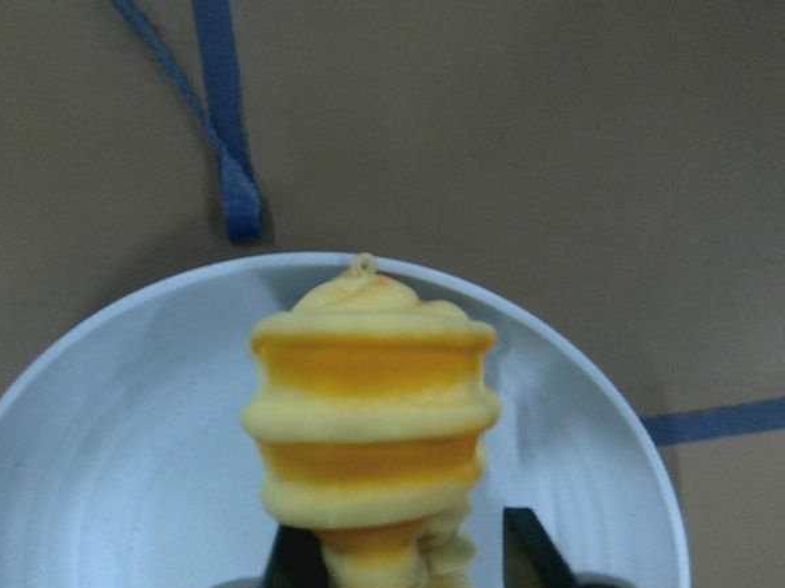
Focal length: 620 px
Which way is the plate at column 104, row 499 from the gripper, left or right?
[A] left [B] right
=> [A]
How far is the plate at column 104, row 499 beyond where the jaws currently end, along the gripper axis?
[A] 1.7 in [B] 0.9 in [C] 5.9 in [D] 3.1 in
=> [B]
